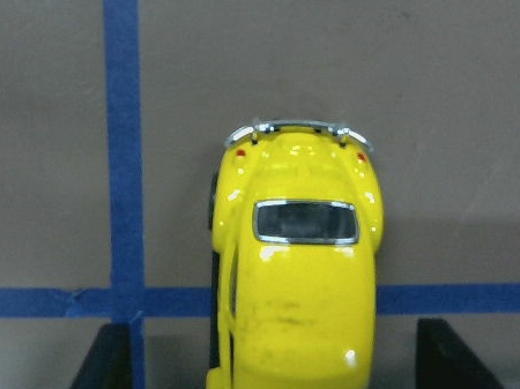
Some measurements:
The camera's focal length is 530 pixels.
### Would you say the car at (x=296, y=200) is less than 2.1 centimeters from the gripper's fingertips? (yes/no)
no

